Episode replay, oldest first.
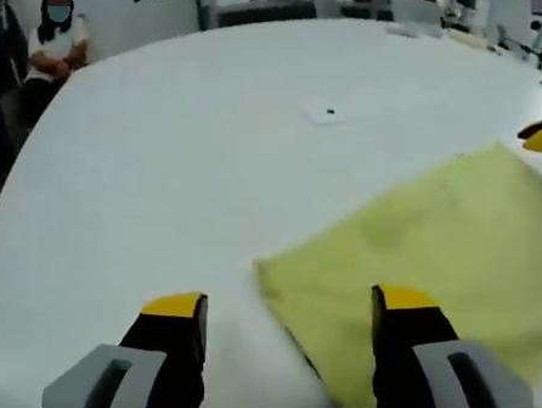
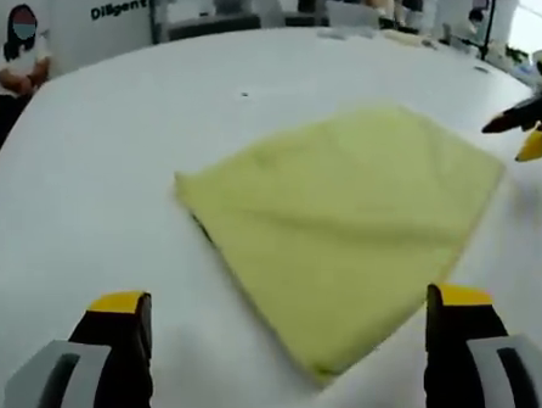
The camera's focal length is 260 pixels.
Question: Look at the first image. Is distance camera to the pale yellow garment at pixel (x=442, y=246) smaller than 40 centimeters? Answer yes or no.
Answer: Yes.

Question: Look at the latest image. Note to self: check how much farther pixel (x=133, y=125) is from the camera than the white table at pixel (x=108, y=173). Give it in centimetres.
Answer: 6.9 centimeters.

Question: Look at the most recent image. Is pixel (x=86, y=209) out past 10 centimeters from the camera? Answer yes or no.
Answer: Yes.

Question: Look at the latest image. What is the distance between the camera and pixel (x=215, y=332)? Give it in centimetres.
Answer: 14.8 centimeters.

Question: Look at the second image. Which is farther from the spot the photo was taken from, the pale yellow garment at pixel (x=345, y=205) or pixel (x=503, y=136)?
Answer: Pixel (x=503, y=136).

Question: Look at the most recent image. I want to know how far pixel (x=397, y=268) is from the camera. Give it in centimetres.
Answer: 17.7 centimeters.

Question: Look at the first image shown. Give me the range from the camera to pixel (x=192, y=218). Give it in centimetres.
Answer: 19.8 centimeters.

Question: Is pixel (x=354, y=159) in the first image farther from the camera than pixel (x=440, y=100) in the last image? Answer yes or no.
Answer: No.

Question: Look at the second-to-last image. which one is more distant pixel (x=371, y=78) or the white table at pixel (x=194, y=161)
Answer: Pixel (x=371, y=78).

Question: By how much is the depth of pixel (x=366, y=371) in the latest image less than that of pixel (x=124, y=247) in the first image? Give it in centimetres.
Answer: 5.2 centimeters.

